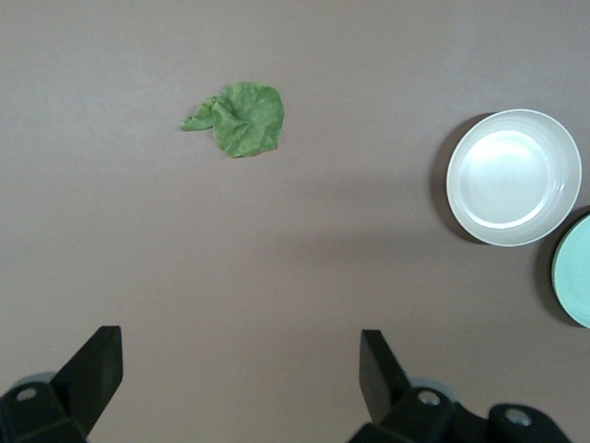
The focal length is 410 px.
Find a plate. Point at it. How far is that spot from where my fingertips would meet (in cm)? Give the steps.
Where the fingertips would meet: at (242, 349), depth ≈ 16.4 cm
Plate: at (516, 165), depth ≈ 59.0 cm
Forward = object depth − fingertip depth = 59.0 − 16.4 = 42.6 cm
Right of the fingertips ≈ 37.6 cm
Down from the fingertips ≈ -10.8 cm
Total distance = √(forward² + right² + down²) = √(42.6² + 37.6² + (-10.8)²) = 57.8 cm
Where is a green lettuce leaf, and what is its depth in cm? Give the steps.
Location: (244, 116)
Edges: (209, 98), (278, 137)
Apparent span = √((278 − 209)² + (137 − 98)²) = 79 px
True span ≈ 11.1 cm
Depth = focal length × true span / apparent span = 410 × 11.1 / 79 = 57.6 cm
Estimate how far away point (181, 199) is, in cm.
59.0
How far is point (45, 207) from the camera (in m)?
0.586
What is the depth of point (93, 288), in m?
0.604
